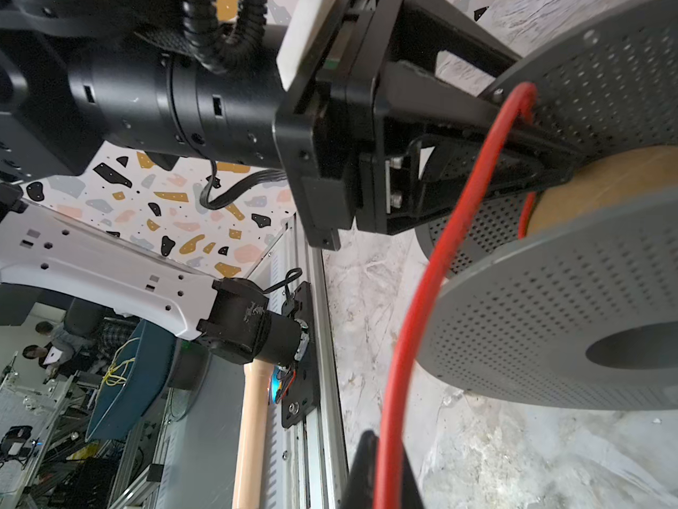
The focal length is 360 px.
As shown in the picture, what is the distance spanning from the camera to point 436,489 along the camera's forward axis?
11.44 inches

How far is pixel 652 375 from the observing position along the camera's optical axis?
14.8 cm

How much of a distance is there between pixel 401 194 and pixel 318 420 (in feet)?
1.20

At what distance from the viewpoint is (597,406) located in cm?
19.3

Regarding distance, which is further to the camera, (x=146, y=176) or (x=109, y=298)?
(x=146, y=176)

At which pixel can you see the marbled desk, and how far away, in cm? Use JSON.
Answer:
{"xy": [541, 480], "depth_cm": 23.2}

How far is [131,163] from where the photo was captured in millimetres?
695

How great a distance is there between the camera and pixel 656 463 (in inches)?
7.42

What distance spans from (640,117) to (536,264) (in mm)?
78

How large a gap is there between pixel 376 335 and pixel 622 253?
1.151 ft

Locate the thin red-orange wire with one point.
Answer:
(391, 386)

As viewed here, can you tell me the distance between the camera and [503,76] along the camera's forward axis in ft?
0.39

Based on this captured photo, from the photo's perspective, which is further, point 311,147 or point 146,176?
point 146,176

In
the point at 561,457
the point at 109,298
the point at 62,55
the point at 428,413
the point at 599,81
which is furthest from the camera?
the point at 109,298

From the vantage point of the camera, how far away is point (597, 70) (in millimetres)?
106

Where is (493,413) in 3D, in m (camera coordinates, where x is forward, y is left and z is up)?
(0.275, -0.122, -0.116)

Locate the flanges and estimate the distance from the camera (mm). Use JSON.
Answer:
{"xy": [597, 286], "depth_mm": 94}

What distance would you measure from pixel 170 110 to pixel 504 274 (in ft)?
0.46

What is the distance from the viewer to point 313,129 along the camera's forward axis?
111 mm

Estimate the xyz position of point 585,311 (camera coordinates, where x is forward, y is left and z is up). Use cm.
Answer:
(10.6, -7.8, -1.7)
